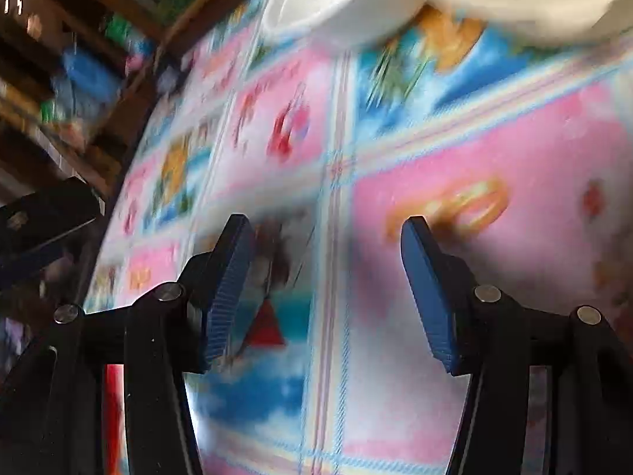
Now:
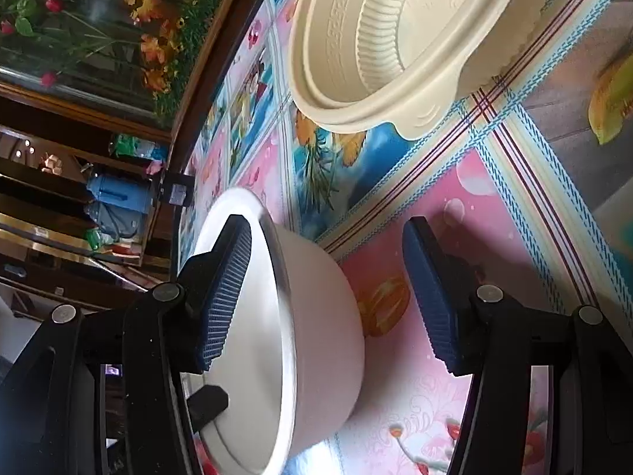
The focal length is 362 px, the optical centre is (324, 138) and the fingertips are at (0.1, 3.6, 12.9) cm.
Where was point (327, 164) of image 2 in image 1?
[409, 68]
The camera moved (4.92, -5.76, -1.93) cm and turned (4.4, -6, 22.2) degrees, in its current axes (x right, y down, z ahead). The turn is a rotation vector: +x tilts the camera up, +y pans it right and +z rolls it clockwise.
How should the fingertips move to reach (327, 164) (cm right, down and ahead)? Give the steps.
Match in image 1: (409, 68)
Lens distortion: small
Corrected for the turn = (409, 68) rotated by (-4.4, 6, -22.2) degrees = (419, 60)
Disparity in y = 60 - 164 = -104 px
Pixels from centre = 60 - 138 = -78 px
Depth = (focal length * move down - pixels from centre * move ahead) / disparity = (362 * (-5.76) - (-78) * (-1.93)) / (-104) = (-2085.12 - 150.54) / (-104) = -2235.66 / (-104) = 21.5 cm
Right of the camera = (x - centre x) * depth / focal length = (327 - 324) * 21.5 / 362 = 0.2 cm
Down from the camera = (y - centre y) * depth / focal length = (164 - 138) * 21.5 / 362 = 1.5 cm
Offset = (right, down, depth) - fingertips = (0.2, 1.5, 21.5) - (0.1, 3.6, 12.9) = (0.1, -2.1, 8.6) cm
Between the fingers? no
